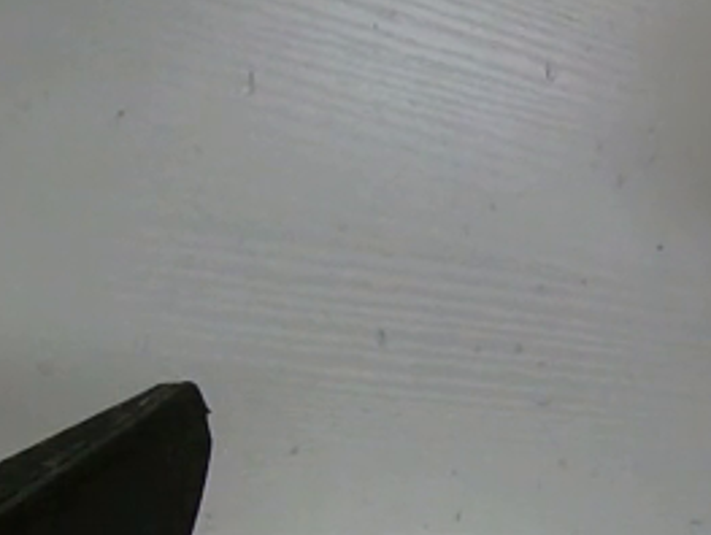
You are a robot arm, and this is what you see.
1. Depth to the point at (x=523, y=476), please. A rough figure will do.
33 cm.
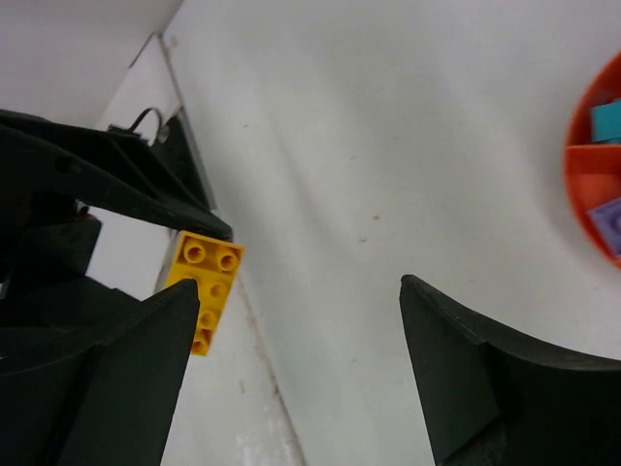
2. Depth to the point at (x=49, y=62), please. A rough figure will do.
68 cm.
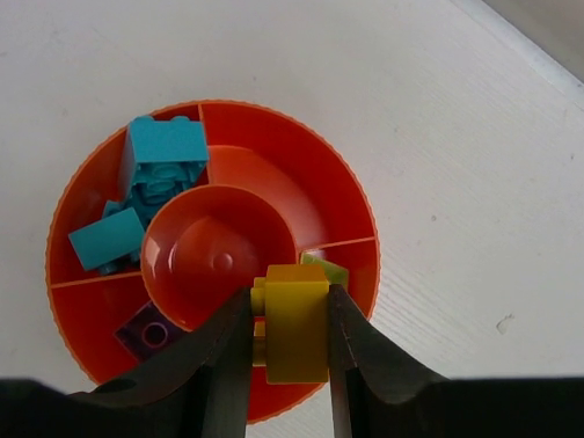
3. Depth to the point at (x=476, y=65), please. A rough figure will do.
34 cm.
